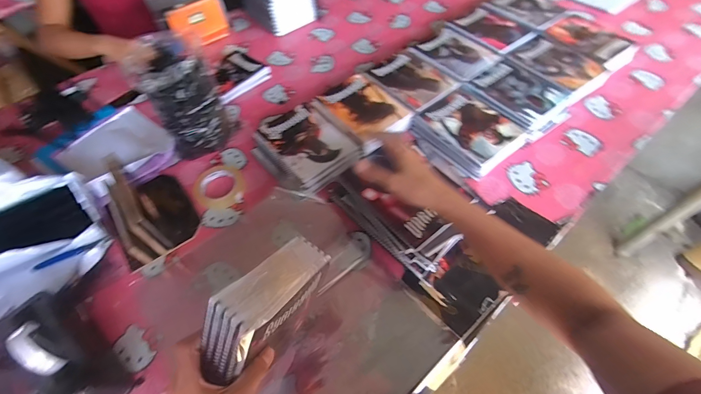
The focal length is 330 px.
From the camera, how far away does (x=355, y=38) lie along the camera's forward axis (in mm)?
1063

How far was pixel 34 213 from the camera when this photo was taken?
722mm

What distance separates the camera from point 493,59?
89.6 centimetres

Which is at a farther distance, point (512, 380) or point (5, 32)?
point (5, 32)

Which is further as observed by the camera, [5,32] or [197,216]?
[5,32]

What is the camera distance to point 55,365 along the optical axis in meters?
0.48

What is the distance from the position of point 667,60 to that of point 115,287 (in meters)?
1.55

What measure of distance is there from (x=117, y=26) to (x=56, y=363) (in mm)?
1241

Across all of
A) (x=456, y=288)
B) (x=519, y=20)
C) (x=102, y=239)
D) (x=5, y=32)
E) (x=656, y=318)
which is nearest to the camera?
(x=456, y=288)

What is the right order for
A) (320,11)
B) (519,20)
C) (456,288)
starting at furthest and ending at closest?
(320,11)
(519,20)
(456,288)

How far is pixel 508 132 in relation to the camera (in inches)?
29.54

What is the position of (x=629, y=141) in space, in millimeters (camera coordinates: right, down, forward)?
(659, -130, 787)

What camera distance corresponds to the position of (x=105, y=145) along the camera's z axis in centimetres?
83.0

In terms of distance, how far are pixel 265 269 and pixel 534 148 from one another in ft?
2.23

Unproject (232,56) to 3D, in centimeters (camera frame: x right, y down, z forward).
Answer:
(-35.6, -42.3, 100.3)

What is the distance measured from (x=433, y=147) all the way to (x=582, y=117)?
395 millimetres

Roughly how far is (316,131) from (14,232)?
0.68 metres

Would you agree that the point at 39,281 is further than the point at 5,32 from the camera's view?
No

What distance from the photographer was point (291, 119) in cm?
80.3

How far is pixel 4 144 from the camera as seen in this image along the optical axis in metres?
0.87

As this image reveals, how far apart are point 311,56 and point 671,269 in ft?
6.00

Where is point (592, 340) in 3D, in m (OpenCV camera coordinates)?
(0.241, 0.144, 0.332)

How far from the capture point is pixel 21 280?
0.64 meters
